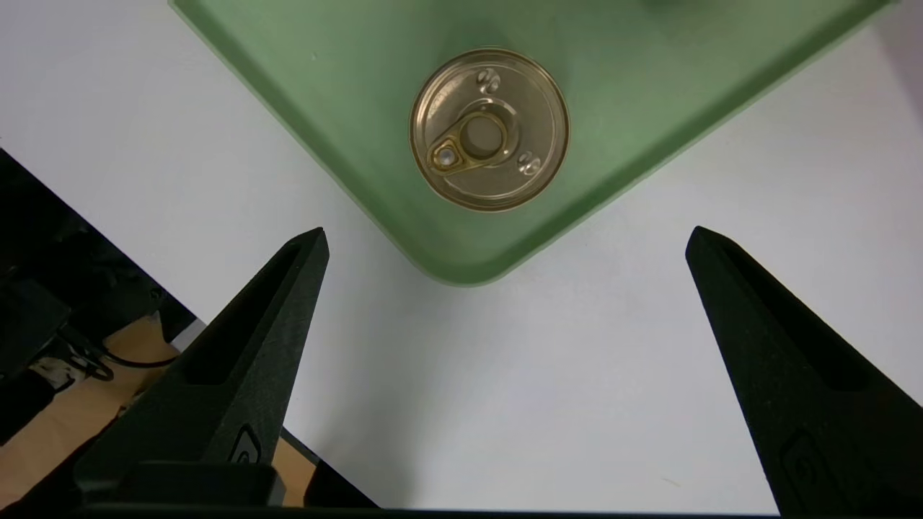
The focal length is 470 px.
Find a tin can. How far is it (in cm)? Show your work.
Pixel: (488, 116)
Endpoints: (450, 60), (529, 199)
Span in pixels = √((529 - 450)² + (199 - 60)²) = 160 px
Physical span ≈ 6.4 cm
Distance from the camera = focal length × physical span / span in pixels = 470 × 6.4 / 160 = 18.8 cm
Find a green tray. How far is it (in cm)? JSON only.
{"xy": [658, 63], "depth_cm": 20.7}
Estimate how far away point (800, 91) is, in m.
0.21
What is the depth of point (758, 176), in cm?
22.5
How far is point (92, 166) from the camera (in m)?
0.25
